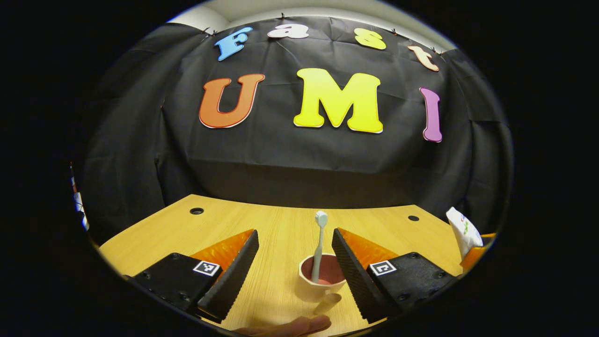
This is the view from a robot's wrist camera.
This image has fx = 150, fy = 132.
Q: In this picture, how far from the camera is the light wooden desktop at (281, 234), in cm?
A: 35.8cm
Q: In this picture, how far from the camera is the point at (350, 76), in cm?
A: 46.5cm
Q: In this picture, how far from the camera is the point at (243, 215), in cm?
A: 43.6cm
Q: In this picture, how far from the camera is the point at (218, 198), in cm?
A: 54.6cm
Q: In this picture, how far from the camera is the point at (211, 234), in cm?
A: 30.3cm
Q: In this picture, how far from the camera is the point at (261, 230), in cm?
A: 36.7cm
